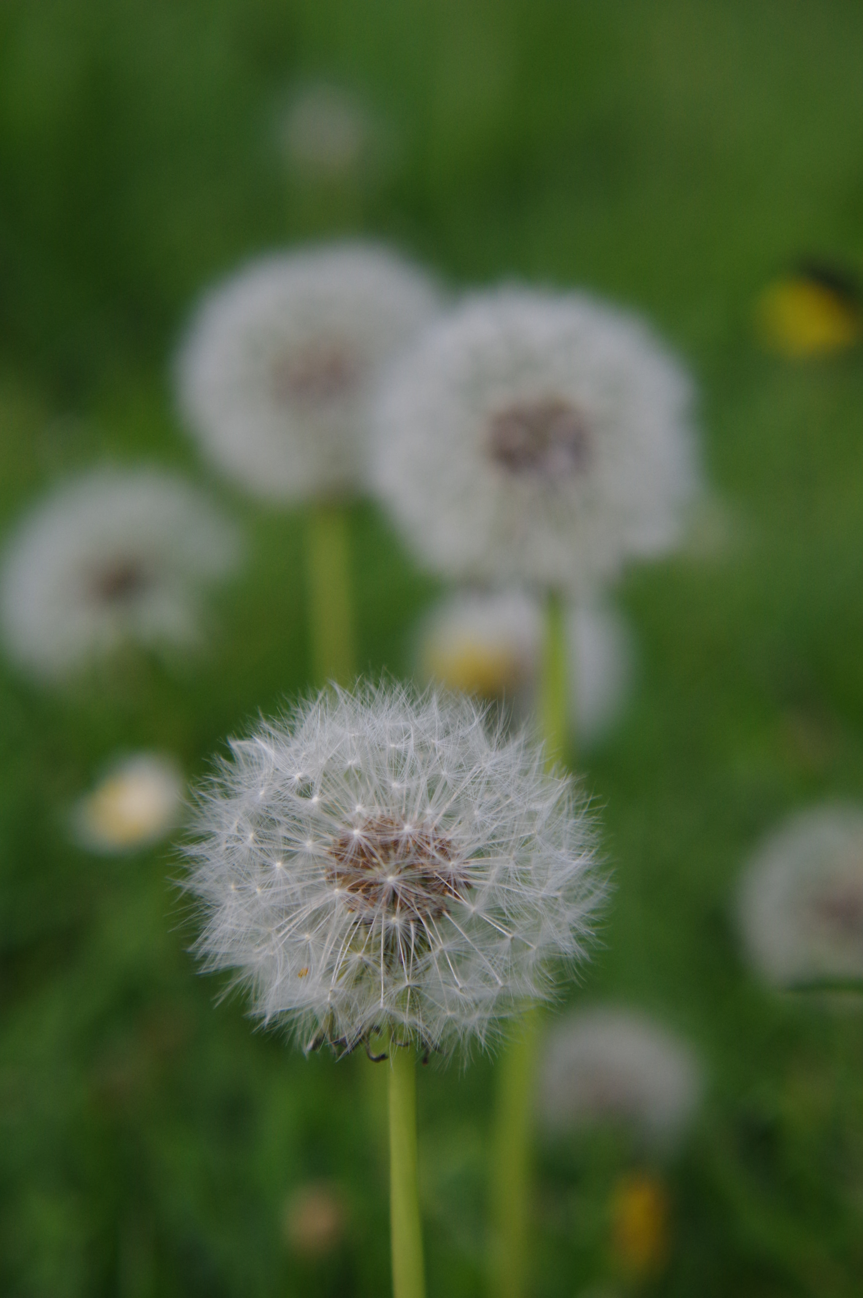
**So how far is the brown seed center at (397, 871) from point (117, 587)?**
approx. 17.6 centimetres

**Need the farther of the slender green stalk at (330, 594) and the dandelion seed at (395, 872) from the camera.**
the slender green stalk

**Find the depth of point (240, 793).**
approx. 20.0 centimetres

**Say the depth of the brown seed center at (397, 871).**
approx. 19.2 centimetres

